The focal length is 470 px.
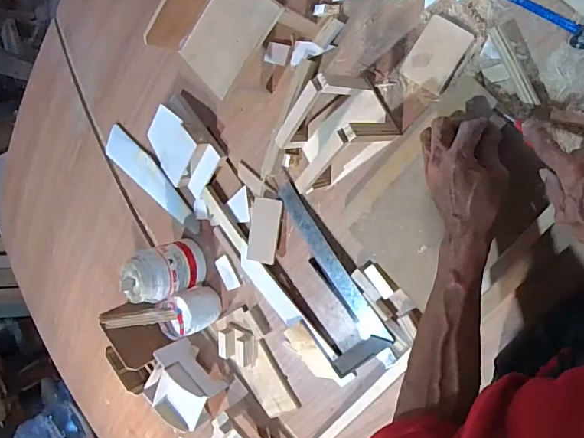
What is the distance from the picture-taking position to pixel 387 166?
55.1 cm

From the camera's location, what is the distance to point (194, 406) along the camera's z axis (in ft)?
2.530

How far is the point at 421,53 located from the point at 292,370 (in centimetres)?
49.0

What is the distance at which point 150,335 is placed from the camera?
0.840 meters

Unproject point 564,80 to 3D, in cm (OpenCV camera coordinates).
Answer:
(27.6, -15.3, 42.1)

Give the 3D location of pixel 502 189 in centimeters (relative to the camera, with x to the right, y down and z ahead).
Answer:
(20.0, -3.0, 42.0)

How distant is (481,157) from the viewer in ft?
1.429

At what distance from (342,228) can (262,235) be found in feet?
0.408

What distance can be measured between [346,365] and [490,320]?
0.707ft

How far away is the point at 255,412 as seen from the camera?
780 mm

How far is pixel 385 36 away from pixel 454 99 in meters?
0.124

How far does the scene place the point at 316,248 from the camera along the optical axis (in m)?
0.626

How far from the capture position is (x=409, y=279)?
54.9cm

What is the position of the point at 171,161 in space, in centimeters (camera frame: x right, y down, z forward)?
(-19.5, -8.7, 72.9)

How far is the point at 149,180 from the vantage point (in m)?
0.845

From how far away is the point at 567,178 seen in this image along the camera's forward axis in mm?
332
